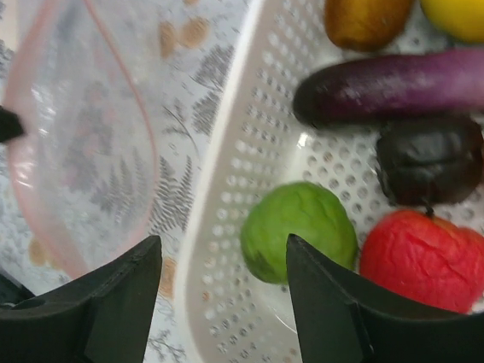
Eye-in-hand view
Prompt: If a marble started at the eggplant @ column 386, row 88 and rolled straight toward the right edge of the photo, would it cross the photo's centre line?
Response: No.

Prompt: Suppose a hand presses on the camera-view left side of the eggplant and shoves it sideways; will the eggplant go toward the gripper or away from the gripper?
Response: Away from the gripper.

